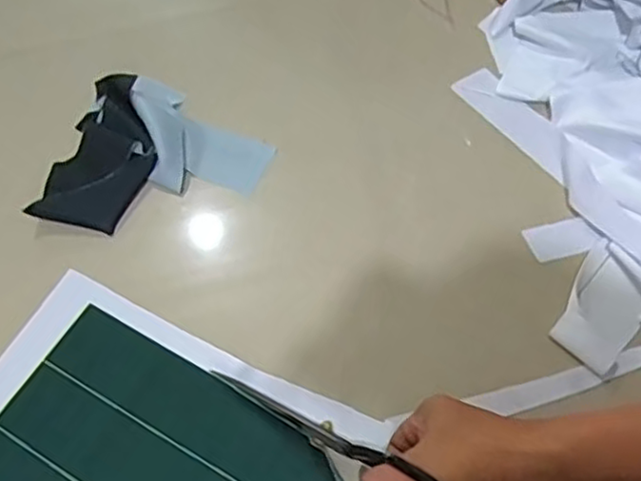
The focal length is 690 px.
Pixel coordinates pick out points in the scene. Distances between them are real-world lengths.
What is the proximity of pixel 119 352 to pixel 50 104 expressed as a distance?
29.0 centimetres

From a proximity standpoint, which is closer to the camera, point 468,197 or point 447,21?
point 468,197

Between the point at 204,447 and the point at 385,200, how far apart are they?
27.0cm

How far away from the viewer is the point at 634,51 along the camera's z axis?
69.3 cm

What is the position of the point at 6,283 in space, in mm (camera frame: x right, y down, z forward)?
(-282, 39, 616)

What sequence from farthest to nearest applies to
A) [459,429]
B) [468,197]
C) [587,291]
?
[468,197] > [587,291] > [459,429]

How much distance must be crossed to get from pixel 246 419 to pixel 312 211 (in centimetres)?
20.3

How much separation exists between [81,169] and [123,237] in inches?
3.23

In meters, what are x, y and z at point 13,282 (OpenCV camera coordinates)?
(-0.275, 0.038, 0.616)

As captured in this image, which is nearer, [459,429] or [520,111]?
[459,429]

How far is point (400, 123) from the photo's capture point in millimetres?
674

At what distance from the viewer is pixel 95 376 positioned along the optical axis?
56.1 centimetres

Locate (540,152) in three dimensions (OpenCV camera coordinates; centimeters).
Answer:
(20.8, -8.3, 64.9)

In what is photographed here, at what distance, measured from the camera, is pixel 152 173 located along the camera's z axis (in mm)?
642

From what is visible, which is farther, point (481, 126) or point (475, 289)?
point (481, 126)

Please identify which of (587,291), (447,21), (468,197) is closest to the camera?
(587,291)

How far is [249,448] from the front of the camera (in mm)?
525

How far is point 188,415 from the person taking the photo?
54.2 cm

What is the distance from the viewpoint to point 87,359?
0.568 m

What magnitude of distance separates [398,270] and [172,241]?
0.207m

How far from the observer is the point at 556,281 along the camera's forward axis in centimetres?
58.7

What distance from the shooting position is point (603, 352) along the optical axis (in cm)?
54.2

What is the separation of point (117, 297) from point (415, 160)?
298 mm
